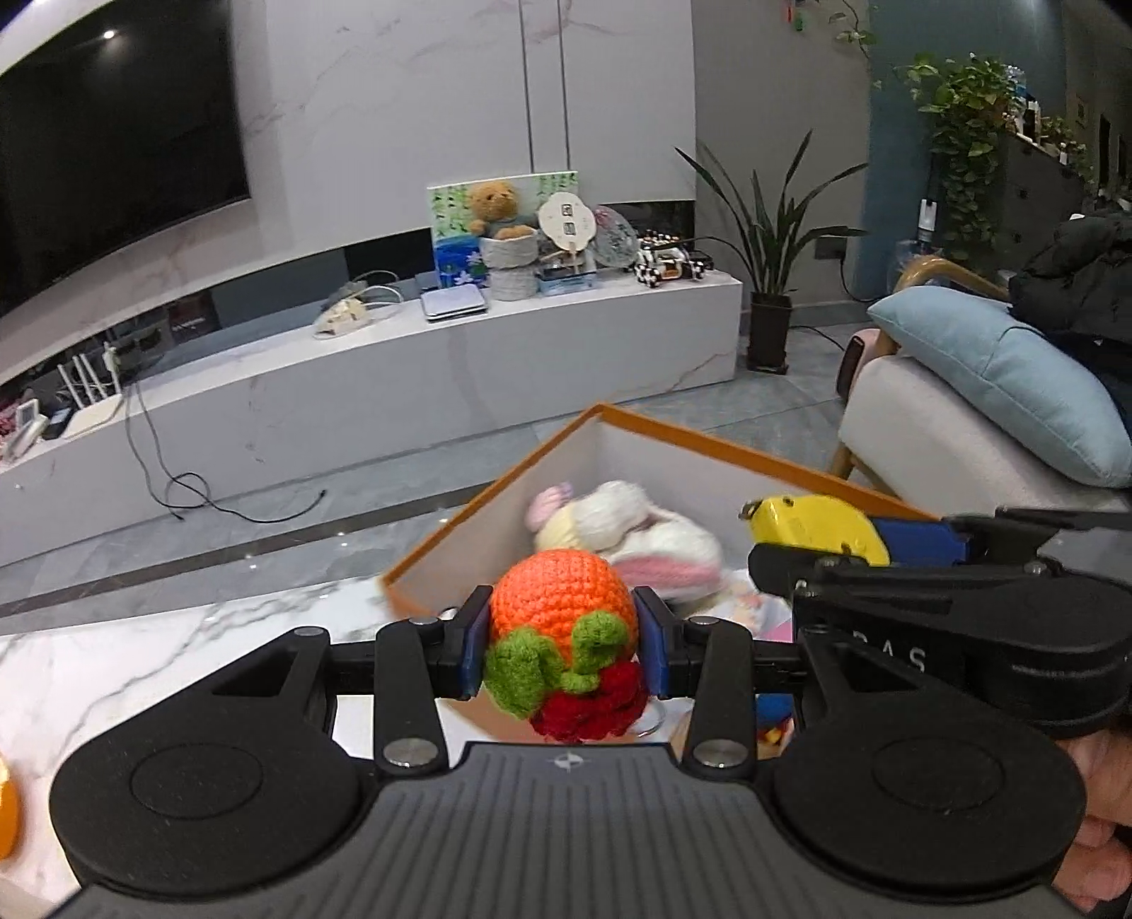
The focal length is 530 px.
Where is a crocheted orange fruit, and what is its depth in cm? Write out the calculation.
Location: (552, 588)
Endpoints: (491, 611), (633, 605)
Apparent span = √((633 − 491)² + (611 − 605)²) = 142 px
Real span ≈ 3.4 cm
Depth = focal length × real span / apparent span = 530 × 3.4 / 142 = 12.7 cm
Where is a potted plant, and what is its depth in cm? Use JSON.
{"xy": [772, 240], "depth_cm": 132.2}
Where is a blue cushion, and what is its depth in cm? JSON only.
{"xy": [992, 358], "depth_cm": 47.4}
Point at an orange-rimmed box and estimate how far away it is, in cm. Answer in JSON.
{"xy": [701, 476], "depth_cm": 36.7}
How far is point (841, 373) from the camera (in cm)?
131.4
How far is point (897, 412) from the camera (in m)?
0.646
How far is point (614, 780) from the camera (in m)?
0.056
